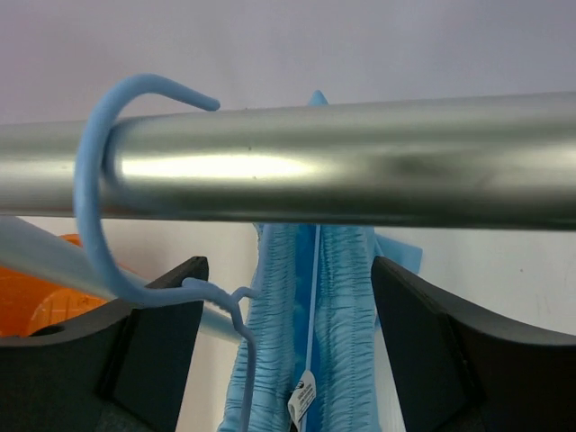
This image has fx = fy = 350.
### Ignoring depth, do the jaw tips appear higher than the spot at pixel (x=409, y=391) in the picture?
Yes.

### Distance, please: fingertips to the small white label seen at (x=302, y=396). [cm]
10.8 centimetres.

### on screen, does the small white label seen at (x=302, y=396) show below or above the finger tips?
Below.

